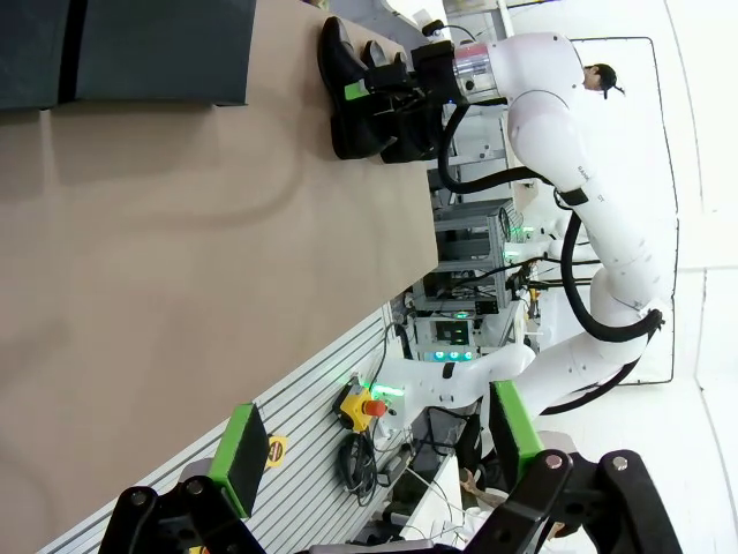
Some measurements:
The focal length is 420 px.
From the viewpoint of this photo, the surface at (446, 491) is 1.2 meters away.
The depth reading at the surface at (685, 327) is 3.2 meters.
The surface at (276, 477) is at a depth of 0.7 meters.
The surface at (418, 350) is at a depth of 3.2 meters.
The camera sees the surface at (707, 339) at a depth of 3.1 meters.
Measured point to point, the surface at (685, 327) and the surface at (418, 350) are 2.6 meters apart.
